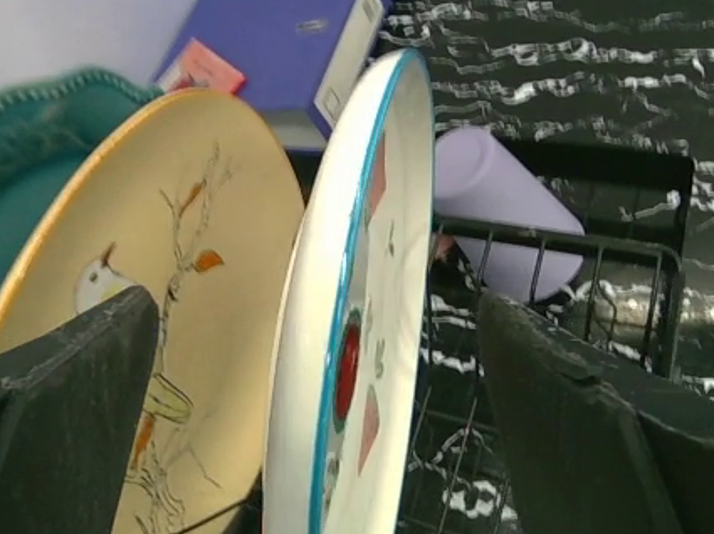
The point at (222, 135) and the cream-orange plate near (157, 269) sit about 2.3 in from each other.
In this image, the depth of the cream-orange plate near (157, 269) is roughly 9.7 in.
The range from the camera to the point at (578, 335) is 20.5 in.
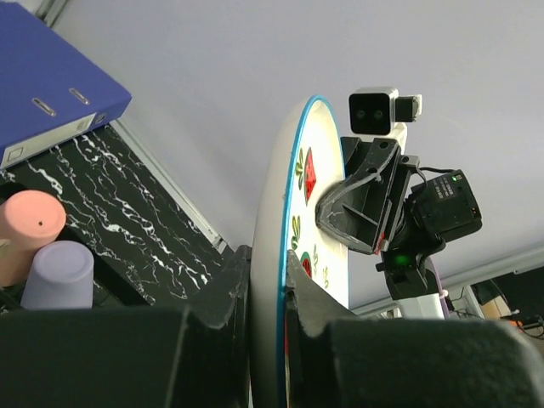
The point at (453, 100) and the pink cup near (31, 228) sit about 27.6 in from each other.
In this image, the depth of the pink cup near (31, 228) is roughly 14.2 in.
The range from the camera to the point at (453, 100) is 24.6 in.
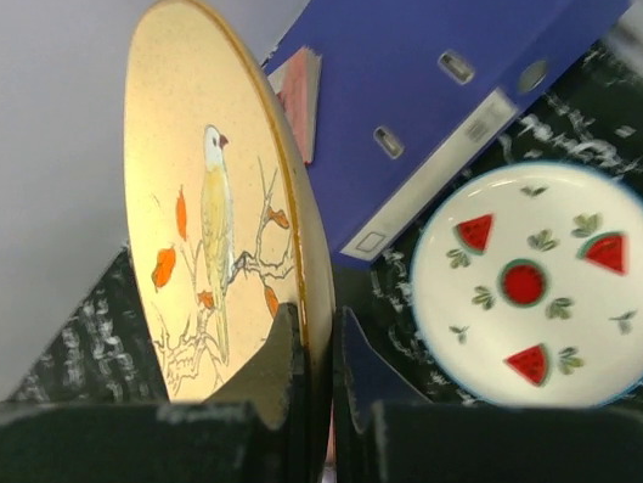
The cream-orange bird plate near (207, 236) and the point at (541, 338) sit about 12.1 in from each other.
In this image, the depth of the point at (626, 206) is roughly 14.0 in.
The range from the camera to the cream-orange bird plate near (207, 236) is 8.0 in.
